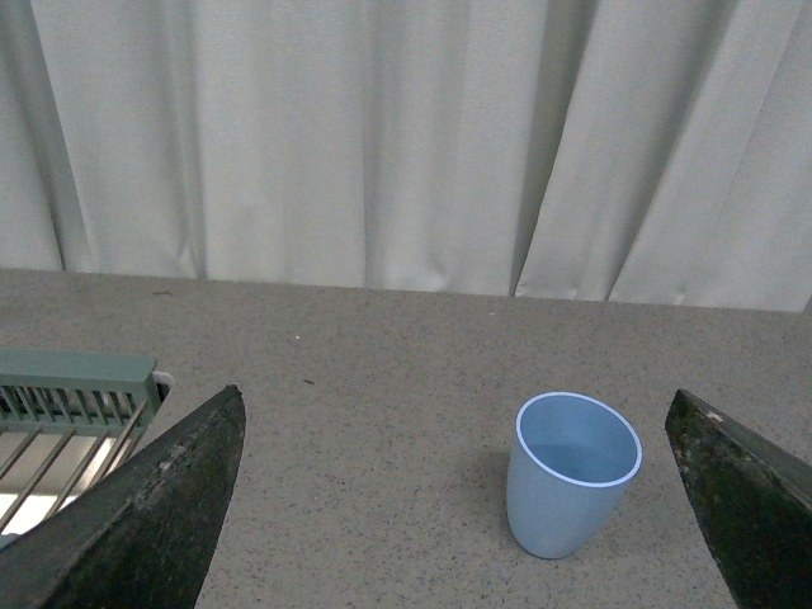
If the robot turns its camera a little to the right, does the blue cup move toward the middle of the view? yes
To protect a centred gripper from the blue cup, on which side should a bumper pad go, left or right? right
